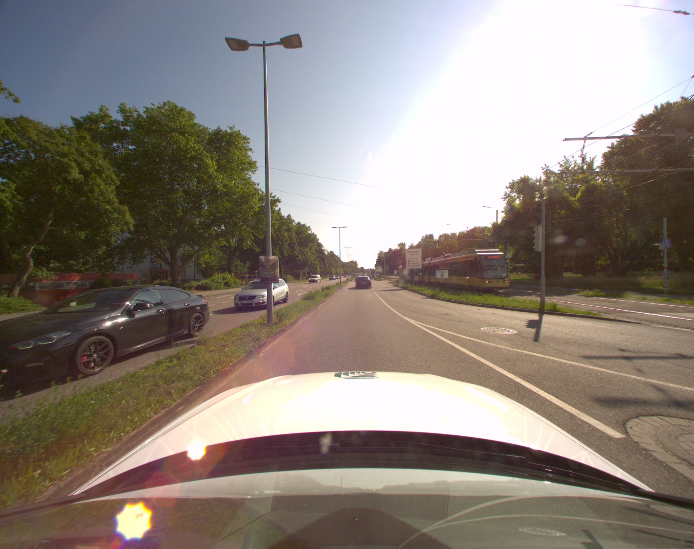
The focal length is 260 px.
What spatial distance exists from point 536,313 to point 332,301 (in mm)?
9904

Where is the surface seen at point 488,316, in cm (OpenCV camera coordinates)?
(484, 151, 922)

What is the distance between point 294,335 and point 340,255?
33160 millimetres

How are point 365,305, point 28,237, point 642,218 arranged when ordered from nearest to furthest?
1. point 365,305
2. point 28,237
3. point 642,218

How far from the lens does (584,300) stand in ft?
42.9

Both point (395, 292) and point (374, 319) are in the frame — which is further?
point (395, 292)

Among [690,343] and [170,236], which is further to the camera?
[170,236]

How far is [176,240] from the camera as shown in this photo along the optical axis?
92.7ft

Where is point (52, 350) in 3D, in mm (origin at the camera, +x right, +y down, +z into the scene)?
(-4345, 1114, 3774)

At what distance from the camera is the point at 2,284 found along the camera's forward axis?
677 inches

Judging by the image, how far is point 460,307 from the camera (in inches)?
477

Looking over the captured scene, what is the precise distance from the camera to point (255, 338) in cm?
579

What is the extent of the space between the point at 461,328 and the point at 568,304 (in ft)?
27.9

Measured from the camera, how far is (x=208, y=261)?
39.0m

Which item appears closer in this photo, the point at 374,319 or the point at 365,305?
the point at 374,319

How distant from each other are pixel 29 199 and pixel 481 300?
2544cm

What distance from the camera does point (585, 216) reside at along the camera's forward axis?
29073mm

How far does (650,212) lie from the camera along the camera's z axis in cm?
2733

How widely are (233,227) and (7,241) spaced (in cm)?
1737

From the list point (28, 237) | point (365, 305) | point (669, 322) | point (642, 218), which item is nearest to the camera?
point (669, 322)

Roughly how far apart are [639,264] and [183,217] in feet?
223

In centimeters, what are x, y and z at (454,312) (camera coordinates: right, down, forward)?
(409, 155, 1038)

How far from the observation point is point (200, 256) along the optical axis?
37.4 m
